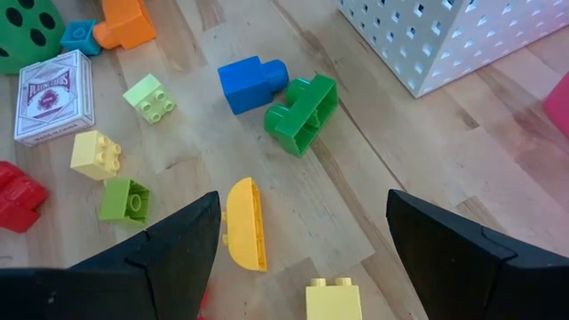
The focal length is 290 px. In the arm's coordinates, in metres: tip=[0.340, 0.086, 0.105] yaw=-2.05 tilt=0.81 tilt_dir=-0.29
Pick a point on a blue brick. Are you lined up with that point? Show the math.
Blue brick: at (250, 84)
Going straight down, the gripper lands at: (328, 251)
Error right in the image: about -0.057 m
Error up in the image: about 0.133 m
Image right, in the arm's axes = (cos(yaw), sin(yaw)) = (cos(-2.05), sin(-2.05)) = (-0.461, -0.887)
Image up, in the arm's axes = (-sin(yaw), cos(yaw)) = (0.887, -0.461)
Move = error right * image right + error up * image up = -0.057 * (-0.461, -0.887) + 0.133 * (0.887, -0.461) = (0.144, -0.011) m
Goal = tip + move = (0.340, 0.086) + (0.144, -0.011) = (0.484, 0.075) m
Distance to move = sqrt(0.144^2 + (-0.011)^2) = 0.144 m
Lined up (within 0.02 m)? 0.144 >= 0.02, so no
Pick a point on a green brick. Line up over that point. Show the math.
Green brick: at (303, 113)
Going straight down, the gripper lands at: (328, 251)
Error right in the image: about -0.012 m
Error up in the image: about 0.100 m
Image right, in the arm's axes = (cos(yaw), sin(yaw)) = (cos(-2.05), sin(-2.05)) = (-0.461, -0.887)
Image up, in the arm's axes = (-sin(yaw), cos(yaw)) = (0.887, -0.461)
Move = error right * image right + error up * image up = -0.012 * (-0.461, -0.887) + 0.100 * (0.887, -0.461) = (0.094, -0.035) m
Goal = tip + move = (0.340, 0.086) + (0.094, -0.035) = (0.434, 0.051) m
Distance to move = sqrt(0.094^2 + (-0.035)^2) = 0.100 m
Lined up before the move (within 0.02 m)? 0.100 >= 0.02, so no
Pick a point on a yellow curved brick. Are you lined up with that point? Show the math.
Yellow curved brick: at (244, 223)
Going straight down, the gripper lands at: (328, 251)
Error right in the image: about -0.053 m
Error up in the image: about 0.014 m
Image right, in the arm's axes = (cos(yaw), sin(yaw)) = (cos(-2.05), sin(-2.05)) = (-0.461, -0.887)
Image up, in the arm's axes = (-sin(yaw), cos(yaw)) = (0.887, -0.461)
Move = error right * image right + error up * image up = -0.053 * (-0.461, -0.887) + 0.014 * (0.887, -0.461) = (0.037, 0.041) m
Goal = tip + move = (0.340, 0.086) + (0.037, 0.041) = (0.377, 0.127) m
Distance to move = sqrt(0.037^2 + 0.041^2) = 0.055 m
Lined up (within 0.02 m)? 0.055 >= 0.02, so no
